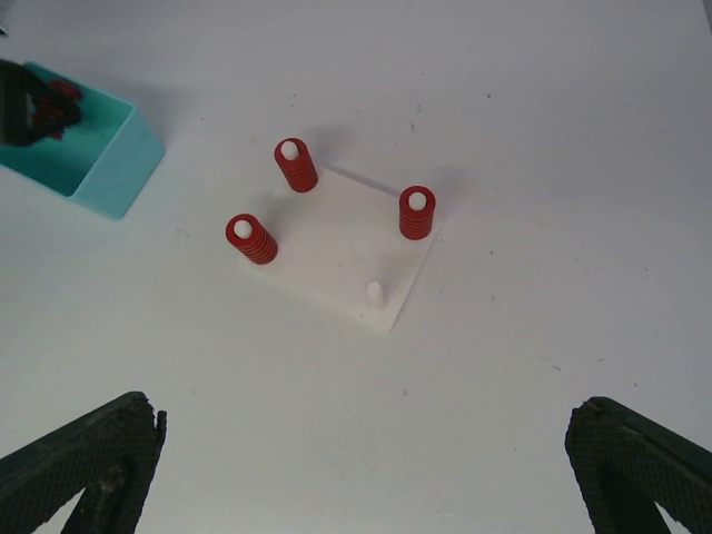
Q: Depth-wise, which is further back, the teal bin at x=105, y=167 or the spot at pixel x=474, y=51?
A: spot at pixel x=474, y=51
Q: How far does the white peg plate at x=334, y=250 lie from the point of view of this shot? Report lengths in centimetres. Just the number.
A: 42
Q: Need depth of the spot at pixel x=176, y=227 from the camera. Report lengths in centimetres. Just the number.
A: 44
Q: What is the depth value of the spot at pixel x=660, y=187? Report lengths in centimetres. Just the number.
A: 41
Q: I'd like to know which is nearer the camera: the spot at pixel x=166, y=355 or the spot at pixel x=385, y=60.
A: spot at pixel x=166, y=355
